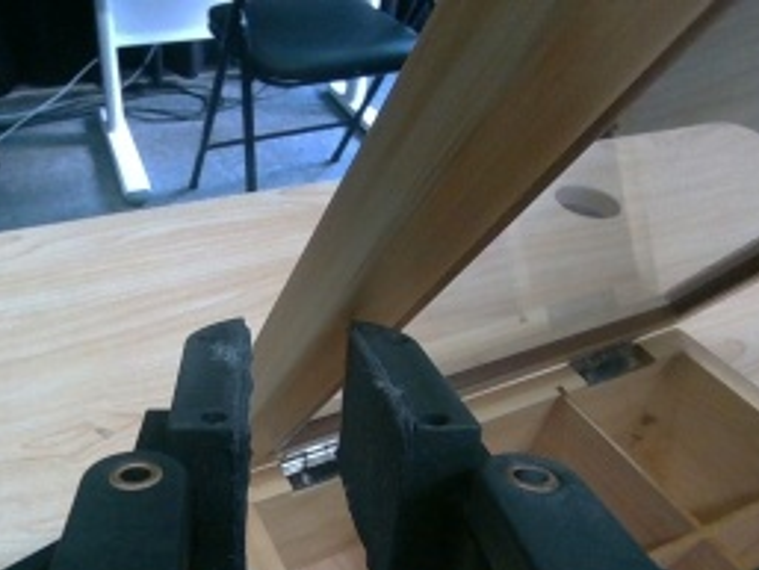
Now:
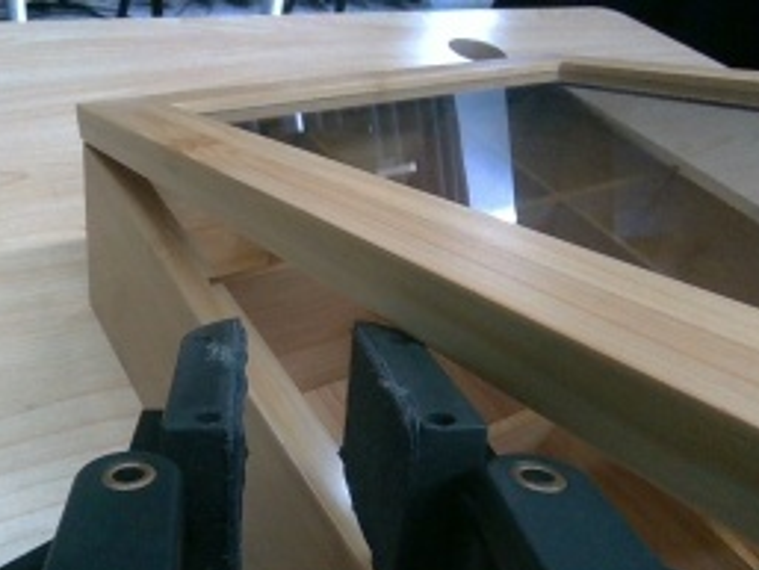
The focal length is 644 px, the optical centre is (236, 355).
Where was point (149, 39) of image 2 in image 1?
[250, 223]
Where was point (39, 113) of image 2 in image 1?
[150, 332]
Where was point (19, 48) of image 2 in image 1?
[128, 248]
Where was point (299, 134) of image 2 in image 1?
hidden
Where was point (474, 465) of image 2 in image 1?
on the gripper
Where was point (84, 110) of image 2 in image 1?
hidden
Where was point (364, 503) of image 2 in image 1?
on the gripper
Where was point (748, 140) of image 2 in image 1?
out of view
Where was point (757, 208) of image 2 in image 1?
out of view
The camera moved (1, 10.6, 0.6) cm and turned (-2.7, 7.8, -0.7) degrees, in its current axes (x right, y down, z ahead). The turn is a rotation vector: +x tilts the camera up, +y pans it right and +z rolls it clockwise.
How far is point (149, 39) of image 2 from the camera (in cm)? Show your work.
Same point in image 1: (250, 223)
Lens distortion: small
Corrected for the turn = (250, 223) rotated by (2.7, -7.8, 0.7) degrees = (163, 190)
Shift in y = 190 - 39 = 151 px
Pixels from centre = 190 - 355 = -165 px
Depth = (focal length · move down - pixels from centre · move ahead) / shift = (644 · 10.6 - (-165) · 0.6) / 151 = (6826.4 - (-99)) / 151 = 6925.4 / 151 = 45.9 cm
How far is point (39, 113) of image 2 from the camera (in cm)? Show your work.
Same point in image 1: (150, 332)
Lens distortion: small
Corrected for the turn = (150, 332) rotated by (2.7, -7.8, 0.7) degrees = (59, 299)
Shift in y = 299 - 113 = 186 px
Pixels from centre = 299 - 355 = -56 px
Depth = (focal length · move down - pixels from centre · move ahead) / shift = (644 · 10.6 - (-56) · 0.6) / 186 = (6826.4 - (-33.6)) / 186 = 6860 / 186 = 36.9 cm
